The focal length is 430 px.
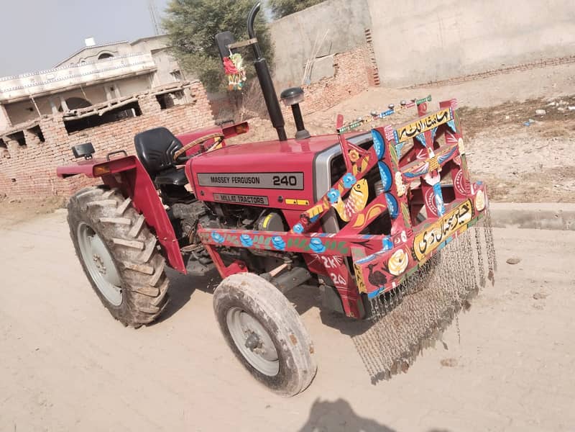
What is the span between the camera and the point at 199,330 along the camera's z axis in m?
3.47

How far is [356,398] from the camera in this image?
2.38 meters

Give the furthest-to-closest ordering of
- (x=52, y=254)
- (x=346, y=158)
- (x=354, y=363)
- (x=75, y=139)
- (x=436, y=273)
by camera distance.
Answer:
(x=75, y=139) > (x=52, y=254) > (x=436, y=273) > (x=354, y=363) > (x=346, y=158)

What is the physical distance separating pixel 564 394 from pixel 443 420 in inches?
23.4

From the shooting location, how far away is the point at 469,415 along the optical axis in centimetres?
208

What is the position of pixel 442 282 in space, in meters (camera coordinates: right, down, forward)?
(1.10, 0.47, 3.05)

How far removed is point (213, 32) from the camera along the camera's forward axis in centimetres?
1977

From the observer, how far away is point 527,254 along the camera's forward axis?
335 centimetres

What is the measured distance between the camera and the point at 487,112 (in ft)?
30.9

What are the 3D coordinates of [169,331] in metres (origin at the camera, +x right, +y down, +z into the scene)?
(-0.97, 0.96, 3.57)

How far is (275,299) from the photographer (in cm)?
239

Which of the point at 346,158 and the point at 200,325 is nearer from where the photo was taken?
the point at 346,158

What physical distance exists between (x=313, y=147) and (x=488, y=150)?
473 cm

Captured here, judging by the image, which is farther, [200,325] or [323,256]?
[200,325]

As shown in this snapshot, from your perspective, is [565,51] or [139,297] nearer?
[139,297]

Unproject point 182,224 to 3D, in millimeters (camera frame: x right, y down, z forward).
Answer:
(-912, 72, 3734)

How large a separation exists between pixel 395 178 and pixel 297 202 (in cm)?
65

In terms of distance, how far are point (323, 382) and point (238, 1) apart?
20.5 m

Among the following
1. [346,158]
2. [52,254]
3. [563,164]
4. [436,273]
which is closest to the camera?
[346,158]

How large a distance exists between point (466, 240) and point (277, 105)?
5.50 ft

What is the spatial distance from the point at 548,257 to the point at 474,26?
11.8 m

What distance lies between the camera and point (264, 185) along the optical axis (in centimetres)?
276

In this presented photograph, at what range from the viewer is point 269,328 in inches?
92.7
